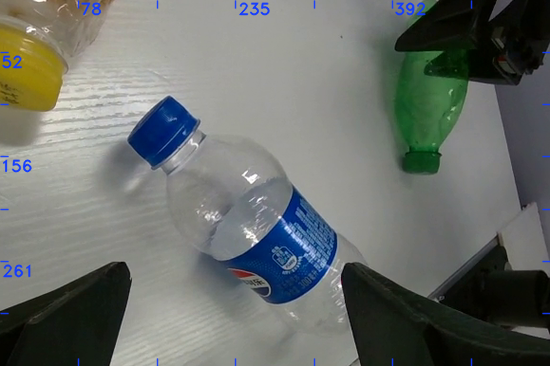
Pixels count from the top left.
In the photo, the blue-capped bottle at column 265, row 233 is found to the right of the gripper.
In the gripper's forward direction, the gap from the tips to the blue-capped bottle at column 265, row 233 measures 27 mm.
